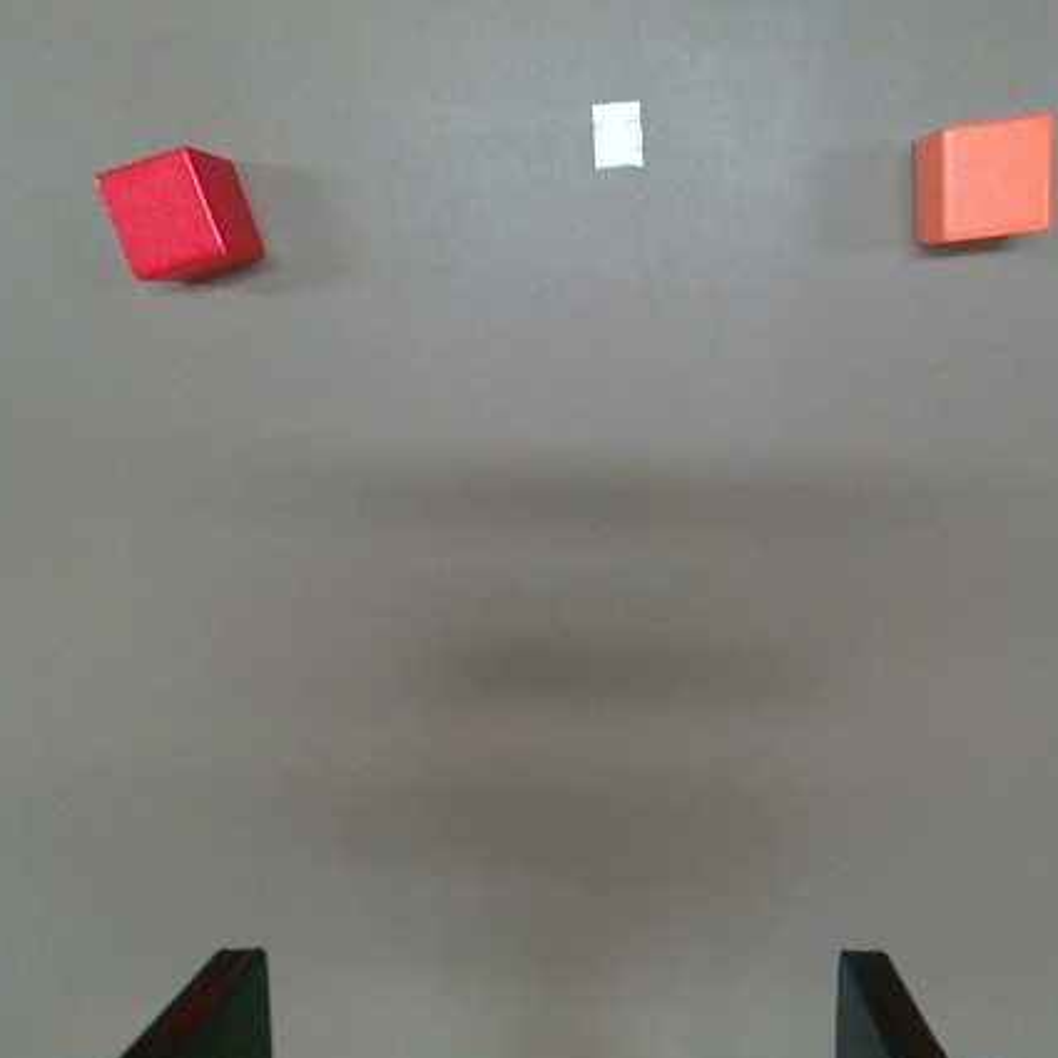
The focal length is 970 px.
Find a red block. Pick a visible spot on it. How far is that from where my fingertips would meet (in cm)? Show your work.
Where the fingertips would meet: pixel (557, 972), depth ≈ 16.4 cm
Red block: pixel (175, 205), depth ≈ 44.6 cm
Forward = object depth - fingertip depth = 44.6 - 16.4 = 28.2 cm
Right of the fingertips ≈ -19.6 cm
Down from the fingertips ≈ -25.0 cm
Straight-line distance = sqrt(forward^2 + right^2 + down^2) = sqrt(28.2^2 + (-19.6)^2 + (-25.0)^2) = 42.5 cm
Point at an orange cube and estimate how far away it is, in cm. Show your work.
Location: (984, 175)
Edge pixels: (916, 188), (1052, 171)
Size in pixels = sqrt((1052 - 916)^2 + (188 - 171)^2) = 137 px
Physical size ≈ 6.0 cm
Distance from the camera = focal length * physical size / size in pixels = 970 * 6.0 / 137 = 42.5 cm
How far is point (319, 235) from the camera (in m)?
0.49
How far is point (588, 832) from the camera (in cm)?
61.0
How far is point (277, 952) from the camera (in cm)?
64.9
